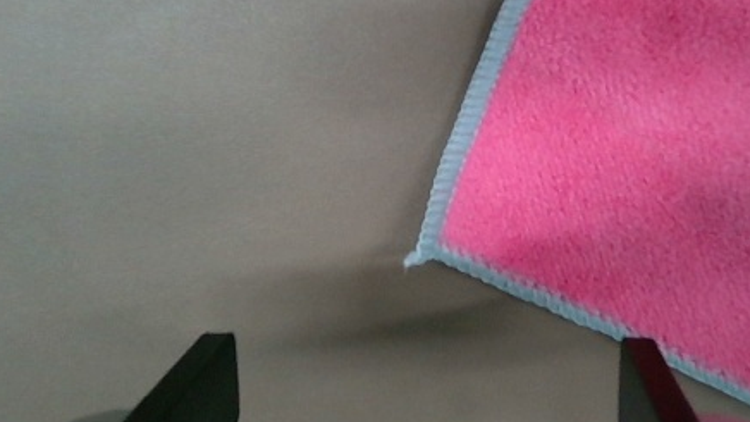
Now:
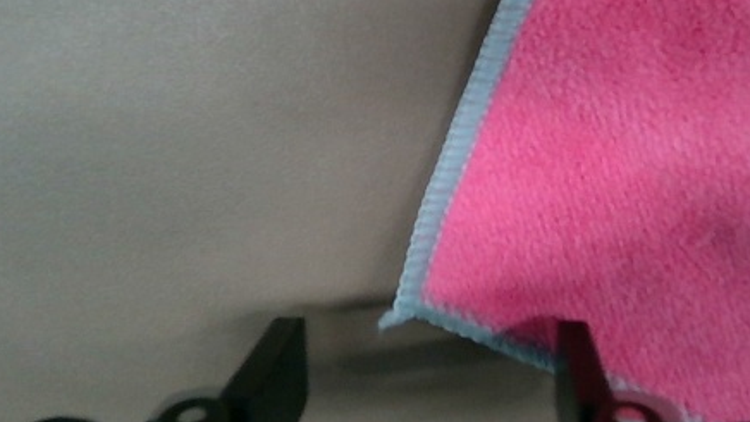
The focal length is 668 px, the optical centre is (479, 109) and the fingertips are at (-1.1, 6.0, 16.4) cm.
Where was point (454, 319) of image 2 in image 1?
[467, 261]
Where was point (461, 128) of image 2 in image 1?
[474, 99]
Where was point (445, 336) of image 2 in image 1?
[458, 275]
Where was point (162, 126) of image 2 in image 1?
[221, 97]
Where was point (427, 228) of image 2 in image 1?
[444, 183]
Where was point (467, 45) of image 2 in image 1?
[478, 29]
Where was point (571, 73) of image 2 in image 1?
[566, 52]
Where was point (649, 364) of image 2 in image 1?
[632, 303]
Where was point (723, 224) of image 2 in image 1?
[695, 182]
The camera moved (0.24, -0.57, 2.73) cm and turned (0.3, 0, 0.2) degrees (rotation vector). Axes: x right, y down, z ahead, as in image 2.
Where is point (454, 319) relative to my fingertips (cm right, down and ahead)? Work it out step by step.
In image 1: (467, 261)
Lens distortion: small
With the camera's turn undone = (467, 261) rotated by (-0.3, 0, -0.2) degrees = (468, 265)
Shift in y = 265 − 319 = -54 px
Pixels from centre = 265 − 109 = 156 px
Depth = (focal length × move down − pixels from centre × move ahead) ÷ shift = (668 × (-0.57) − 156 × 2.73) ÷ (-54) = (-380.76 − 425.88) ÷ (-54) = -806.64 ÷ (-54) = 14.9 cm
Right of the camera = (x − centre x) × depth ÷ focal length = (454 − 479) × 14.9 ÷ 668 = -0.6 cm
Down from the camera = (y − centre y) × depth ÷ focal length = (319 − 109) × 14.9 ÷ 668 = 4.7 cm
From the fingertips = (right, down, depth) − fingertips = (-0.6, 4.7, 14.9) − (-1.1, 6.0, 16.4) = (0.5, -1.3, -1.5) cm
Would closing now pinch that exact spot? maybe
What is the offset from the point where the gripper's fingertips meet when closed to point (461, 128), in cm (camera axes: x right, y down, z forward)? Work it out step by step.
In image 1: (474, 99)
Lens distortion: small
With the camera's turn undone = (474, 99) rotated by (-0.3, 0, -0.2) degrees = (474, 103)
Shift in y = 103 − 128 = -25 px
Pixels from centre = 103 − 109 = -6 px
Depth = (focal length × move down − pixels from centre × move ahead) ÷ shift = (668 × (-0.57) − (-6) × 2.73) ÷ (-25) = (-380.76 − (-16.38)) ÷ (-25) = -364.38 ÷ (-25) = 14.6 cm
Right of the camera = (x − centre x) × depth ÷ focal length = (461 − 479) × 14.6 ÷ 668 = -0.4 cm
Down from the camera = (y − centre y) × depth ÷ focal length = (128 − 109) × 14.6 ÷ 668 = 0.4 cm
From the fingertips = (right, down, depth) − fingertips = (-0.4, 0.4, 14.6) − (-1.1, 6.0, 16.4) = (0.7, -5.6, -1.8) cm
Would closing now pinch that exact spot? no
